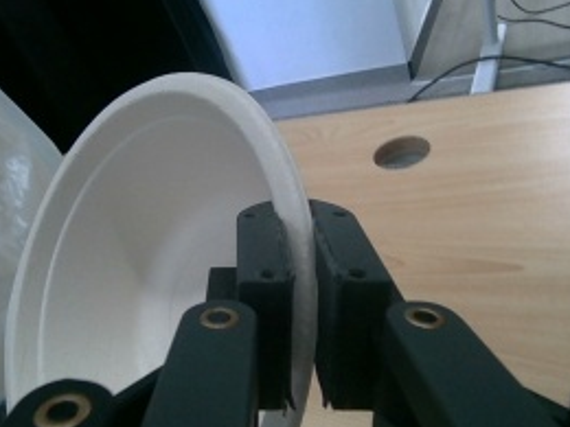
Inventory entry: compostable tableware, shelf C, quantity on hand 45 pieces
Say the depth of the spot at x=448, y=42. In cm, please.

195.5 cm

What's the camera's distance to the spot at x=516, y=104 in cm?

42.7 cm

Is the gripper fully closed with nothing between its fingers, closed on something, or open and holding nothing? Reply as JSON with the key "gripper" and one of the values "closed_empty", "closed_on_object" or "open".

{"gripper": "closed_on_object"}

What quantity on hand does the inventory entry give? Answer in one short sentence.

The entry gives 45 pieces on hand.

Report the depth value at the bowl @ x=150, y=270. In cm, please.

20.0 cm

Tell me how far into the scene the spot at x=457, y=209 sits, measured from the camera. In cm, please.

35.4 cm

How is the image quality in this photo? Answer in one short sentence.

The photo is a little soft and grainy, but the main objects are clear.

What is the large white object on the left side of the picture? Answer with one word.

Bowl

